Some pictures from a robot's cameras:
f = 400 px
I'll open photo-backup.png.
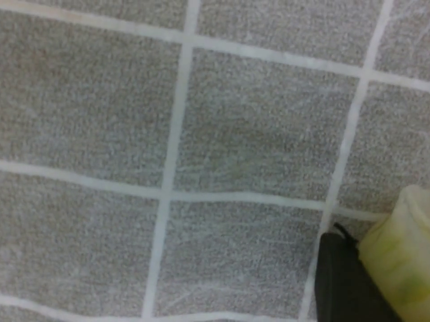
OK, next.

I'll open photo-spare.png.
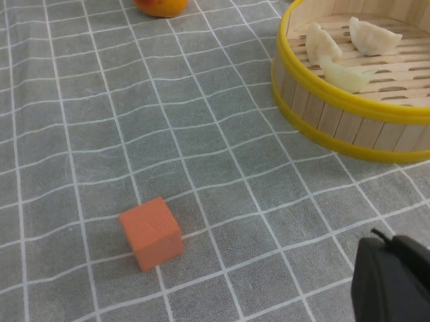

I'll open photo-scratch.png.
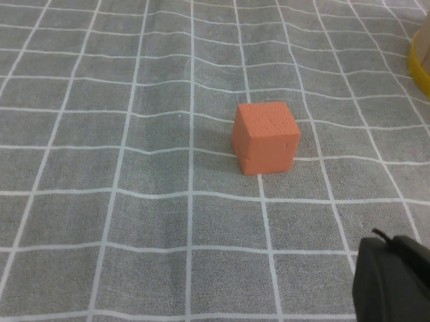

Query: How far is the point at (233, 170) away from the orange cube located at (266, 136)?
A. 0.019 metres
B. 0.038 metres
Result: B. 0.038 metres
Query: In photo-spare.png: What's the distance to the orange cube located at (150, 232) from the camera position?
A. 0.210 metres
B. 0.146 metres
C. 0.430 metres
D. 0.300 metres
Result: D. 0.300 metres
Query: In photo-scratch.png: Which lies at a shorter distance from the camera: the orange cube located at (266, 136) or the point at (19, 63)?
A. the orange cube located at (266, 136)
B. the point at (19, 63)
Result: A. the orange cube located at (266, 136)
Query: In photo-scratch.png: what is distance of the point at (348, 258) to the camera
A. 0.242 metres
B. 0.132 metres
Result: A. 0.242 metres
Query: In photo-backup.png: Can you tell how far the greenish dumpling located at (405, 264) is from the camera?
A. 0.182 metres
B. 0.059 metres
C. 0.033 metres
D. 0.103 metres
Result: D. 0.103 metres
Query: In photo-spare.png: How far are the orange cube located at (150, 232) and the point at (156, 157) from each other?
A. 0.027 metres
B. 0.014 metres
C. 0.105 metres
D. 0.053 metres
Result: C. 0.105 metres
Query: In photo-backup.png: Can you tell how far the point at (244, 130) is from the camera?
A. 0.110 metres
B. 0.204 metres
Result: A. 0.110 metres
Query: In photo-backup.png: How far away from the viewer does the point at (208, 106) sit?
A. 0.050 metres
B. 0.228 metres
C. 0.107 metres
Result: C. 0.107 metres
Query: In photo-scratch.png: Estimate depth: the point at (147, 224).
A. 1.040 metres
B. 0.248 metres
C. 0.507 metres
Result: B. 0.248 metres
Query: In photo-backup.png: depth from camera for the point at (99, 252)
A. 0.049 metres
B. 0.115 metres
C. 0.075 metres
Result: B. 0.115 metres
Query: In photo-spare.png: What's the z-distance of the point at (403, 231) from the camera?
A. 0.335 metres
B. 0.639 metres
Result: A. 0.335 metres
